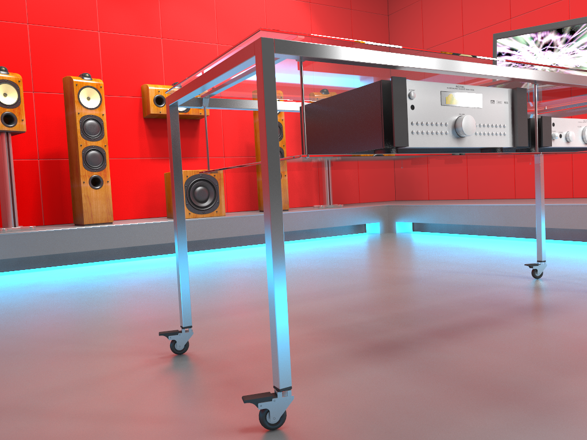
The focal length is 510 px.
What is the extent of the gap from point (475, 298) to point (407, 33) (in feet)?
13.5

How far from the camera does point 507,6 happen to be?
13.9ft

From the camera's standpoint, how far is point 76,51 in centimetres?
394

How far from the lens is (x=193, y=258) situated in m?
3.43

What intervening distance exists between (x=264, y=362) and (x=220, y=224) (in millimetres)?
2542

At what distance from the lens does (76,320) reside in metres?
1.80

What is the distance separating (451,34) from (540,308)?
3.80 metres

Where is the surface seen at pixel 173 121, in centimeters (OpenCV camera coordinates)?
(-31, -25, 131)

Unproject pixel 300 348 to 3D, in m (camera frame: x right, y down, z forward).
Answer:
(0.02, 0.34, 1.34)

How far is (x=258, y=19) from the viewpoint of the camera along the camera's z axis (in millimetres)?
4718

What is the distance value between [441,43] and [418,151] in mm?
4125

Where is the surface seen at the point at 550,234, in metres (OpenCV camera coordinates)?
(1.73, 0.10, 3.43)

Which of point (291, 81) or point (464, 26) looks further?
point (464, 26)

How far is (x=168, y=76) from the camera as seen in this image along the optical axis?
431 centimetres

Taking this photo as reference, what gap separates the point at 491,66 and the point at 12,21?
12.3 ft

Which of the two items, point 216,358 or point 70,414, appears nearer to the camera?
point 70,414

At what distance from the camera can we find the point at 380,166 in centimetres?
153

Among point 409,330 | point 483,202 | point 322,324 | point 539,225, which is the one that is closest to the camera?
point 409,330

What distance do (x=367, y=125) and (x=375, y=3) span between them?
4831mm

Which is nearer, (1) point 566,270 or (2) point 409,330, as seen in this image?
(2) point 409,330

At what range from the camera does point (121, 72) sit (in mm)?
4114

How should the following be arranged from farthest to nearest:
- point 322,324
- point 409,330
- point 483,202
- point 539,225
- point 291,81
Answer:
1. point 483,202
2. point 539,225
3. point 322,324
4. point 409,330
5. point 291,81

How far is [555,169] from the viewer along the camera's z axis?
3.99m
